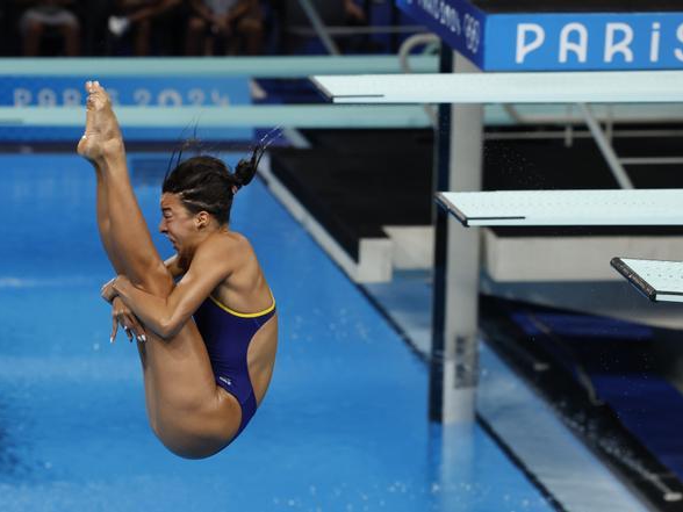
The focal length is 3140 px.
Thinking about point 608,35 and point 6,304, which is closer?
point 608,35

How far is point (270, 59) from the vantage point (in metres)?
18.8

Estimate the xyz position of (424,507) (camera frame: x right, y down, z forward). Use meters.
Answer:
(0.30, 0.92, 11.49)

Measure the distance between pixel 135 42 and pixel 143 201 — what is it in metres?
6.60

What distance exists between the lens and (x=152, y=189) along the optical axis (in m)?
20.8

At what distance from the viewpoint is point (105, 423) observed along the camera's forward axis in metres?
13.1

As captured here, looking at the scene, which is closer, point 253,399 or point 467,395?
point 253,399

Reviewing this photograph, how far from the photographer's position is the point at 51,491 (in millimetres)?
11641

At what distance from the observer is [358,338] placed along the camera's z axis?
15578 millimetres

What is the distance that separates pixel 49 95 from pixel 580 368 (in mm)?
7704

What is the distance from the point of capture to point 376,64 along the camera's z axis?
20.1 meters

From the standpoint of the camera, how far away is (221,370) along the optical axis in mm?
8711

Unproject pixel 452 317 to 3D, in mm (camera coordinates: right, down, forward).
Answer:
(472, 262, 13367)

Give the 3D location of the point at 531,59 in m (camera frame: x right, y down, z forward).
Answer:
(0.57, -0.59, 9.41)

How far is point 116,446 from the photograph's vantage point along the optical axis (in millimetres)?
12586

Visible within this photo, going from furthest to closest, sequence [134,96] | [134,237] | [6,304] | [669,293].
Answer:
[134,96] → [6,304] → [134,237] → [669,293]

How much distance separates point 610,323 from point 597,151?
210 cm

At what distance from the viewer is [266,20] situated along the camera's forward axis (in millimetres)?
29407

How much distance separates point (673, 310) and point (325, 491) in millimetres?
2052

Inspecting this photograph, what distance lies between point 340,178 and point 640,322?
6.79 metres

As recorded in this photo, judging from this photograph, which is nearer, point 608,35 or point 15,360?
point 608,35

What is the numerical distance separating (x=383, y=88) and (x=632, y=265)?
231cm

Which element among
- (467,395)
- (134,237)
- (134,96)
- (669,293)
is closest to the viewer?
(669,293)
